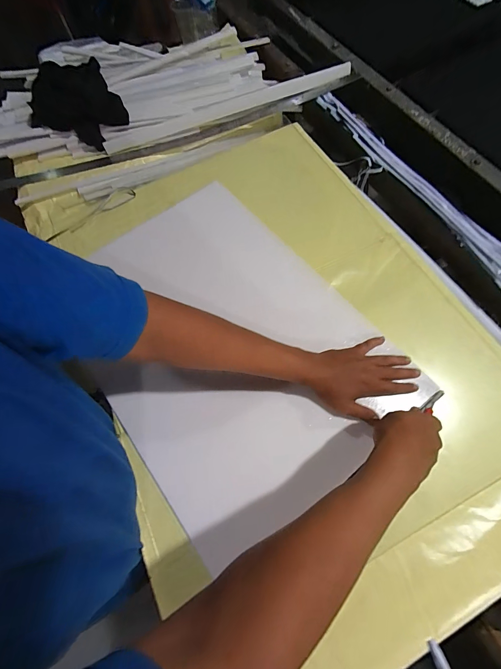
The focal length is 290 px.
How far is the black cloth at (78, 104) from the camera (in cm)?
65.8
